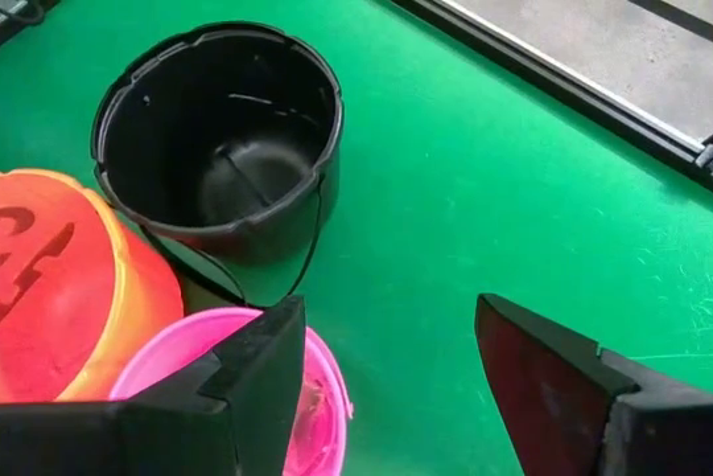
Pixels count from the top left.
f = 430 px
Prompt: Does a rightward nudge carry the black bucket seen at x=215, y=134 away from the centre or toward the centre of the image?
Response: toward the centre

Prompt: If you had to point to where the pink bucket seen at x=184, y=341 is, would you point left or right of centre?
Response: left

